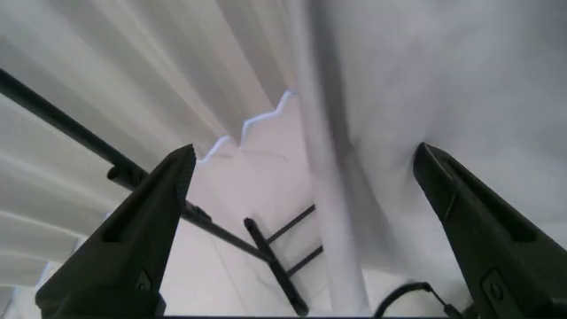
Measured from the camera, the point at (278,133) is 129.7 cm away.
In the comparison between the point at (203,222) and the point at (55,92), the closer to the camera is the point at (203,222).
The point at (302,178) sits 116.3 cm from the camera.
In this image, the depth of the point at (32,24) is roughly 73.2 cm.
